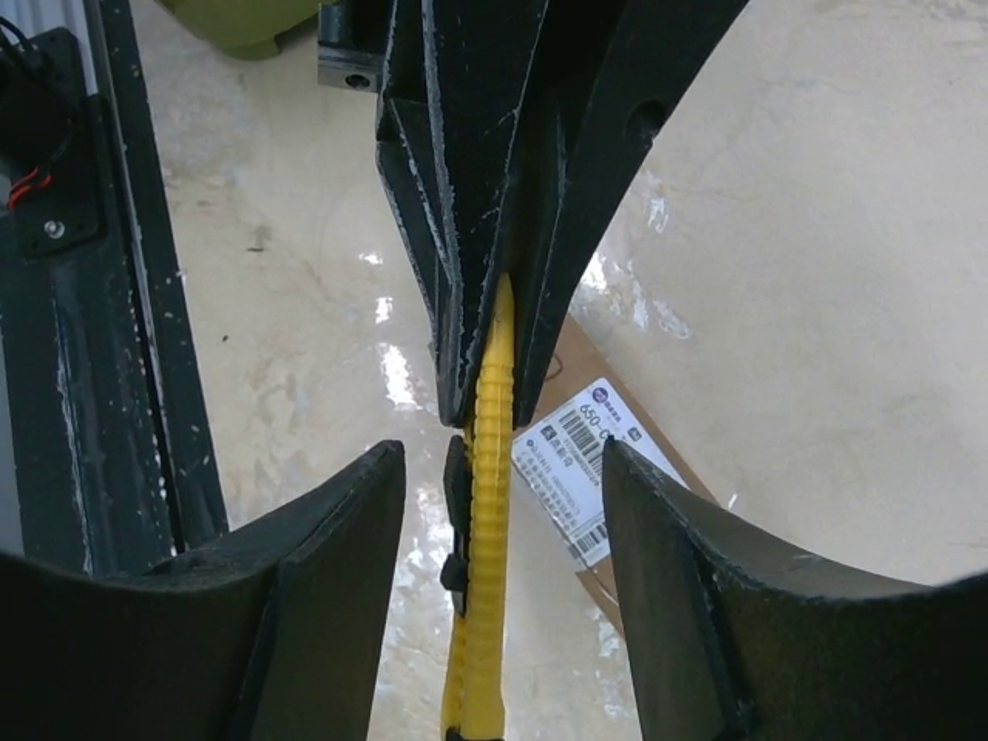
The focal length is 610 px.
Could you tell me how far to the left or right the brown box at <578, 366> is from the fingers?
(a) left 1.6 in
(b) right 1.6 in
(b) right 1.6 in
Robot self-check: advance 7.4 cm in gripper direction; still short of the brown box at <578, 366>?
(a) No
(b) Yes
(b) Yes
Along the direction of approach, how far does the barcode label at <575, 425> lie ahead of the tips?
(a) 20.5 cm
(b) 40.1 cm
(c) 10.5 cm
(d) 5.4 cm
(c) 10.5 cm
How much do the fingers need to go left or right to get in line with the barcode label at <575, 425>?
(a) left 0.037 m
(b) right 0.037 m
(b) right 0.037 m
